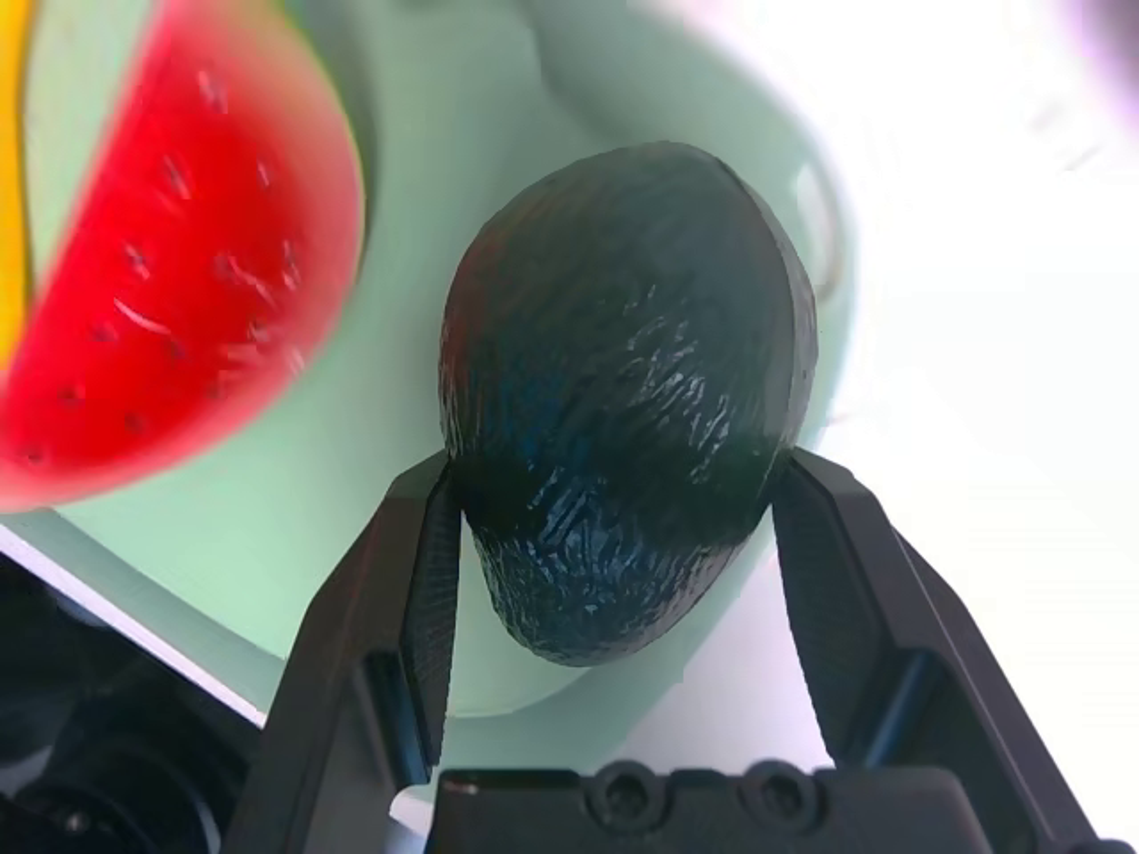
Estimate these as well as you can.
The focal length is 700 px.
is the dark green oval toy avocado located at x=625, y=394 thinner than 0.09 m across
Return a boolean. True
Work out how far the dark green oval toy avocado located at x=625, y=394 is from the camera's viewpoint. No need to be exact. That's 0.10 m.
